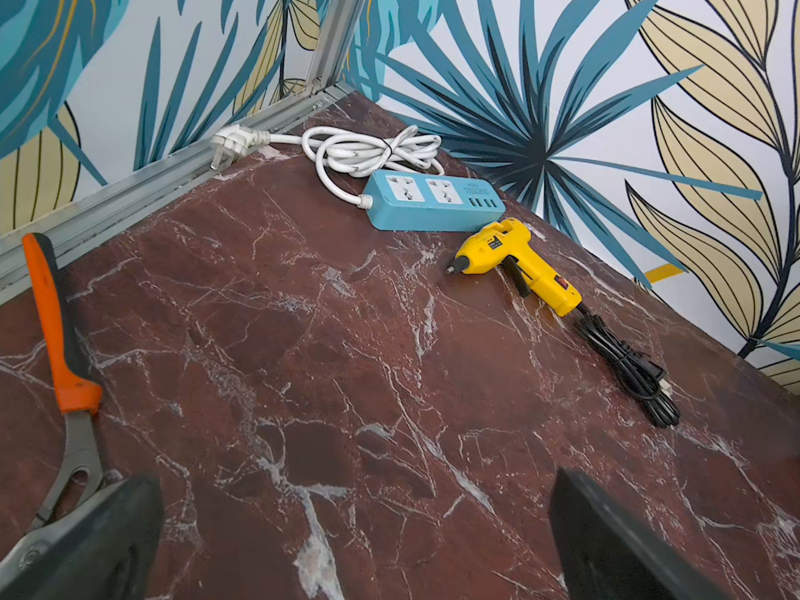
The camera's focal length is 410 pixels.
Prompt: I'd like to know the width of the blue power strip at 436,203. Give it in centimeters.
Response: Approx. 5.7 centimeters.

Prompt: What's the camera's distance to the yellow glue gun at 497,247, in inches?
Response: Approx. 16.1 inches.

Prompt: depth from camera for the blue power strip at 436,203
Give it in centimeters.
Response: Approx. 41.2 centimeters.

